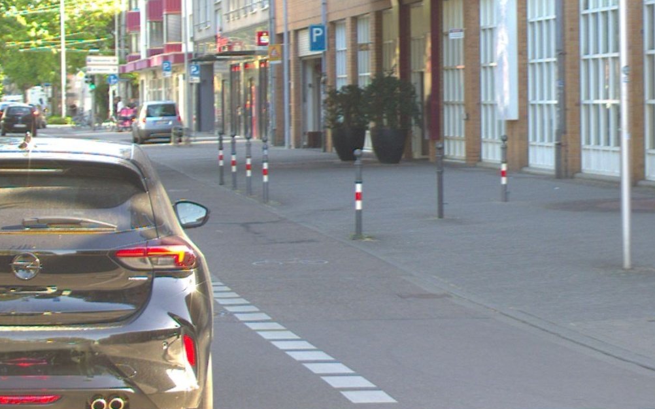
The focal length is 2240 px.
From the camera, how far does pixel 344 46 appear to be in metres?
66.9

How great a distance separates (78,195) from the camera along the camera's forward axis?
9.70 metres

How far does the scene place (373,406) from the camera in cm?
1207

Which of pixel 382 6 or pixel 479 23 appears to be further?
pixel 382 6

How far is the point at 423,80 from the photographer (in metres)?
51.8

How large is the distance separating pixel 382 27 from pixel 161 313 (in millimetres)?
53502

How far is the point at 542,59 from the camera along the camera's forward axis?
4353 cm

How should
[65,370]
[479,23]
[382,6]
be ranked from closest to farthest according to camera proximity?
1. [65,370]
2. [479,23]
3. [382,6]

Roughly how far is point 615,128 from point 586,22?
82.7 inches

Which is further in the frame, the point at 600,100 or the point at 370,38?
the point at 370,38

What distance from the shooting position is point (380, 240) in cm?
2513

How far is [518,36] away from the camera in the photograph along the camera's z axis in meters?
46.4

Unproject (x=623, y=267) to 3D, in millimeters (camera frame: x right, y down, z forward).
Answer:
(2744, 582, 20743)

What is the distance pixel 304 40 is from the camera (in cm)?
7838

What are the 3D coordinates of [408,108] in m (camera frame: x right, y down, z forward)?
(1.87, -2.20, 51.26)

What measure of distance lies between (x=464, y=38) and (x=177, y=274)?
42.2 m

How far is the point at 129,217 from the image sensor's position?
31.3 ft

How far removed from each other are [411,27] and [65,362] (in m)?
49.6

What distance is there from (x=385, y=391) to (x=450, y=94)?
38994mm

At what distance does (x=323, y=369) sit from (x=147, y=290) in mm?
4230

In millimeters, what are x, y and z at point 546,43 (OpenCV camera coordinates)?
(4262, -3115, 43496)

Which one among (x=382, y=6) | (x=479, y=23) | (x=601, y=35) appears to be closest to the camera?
(x=601, y=35)
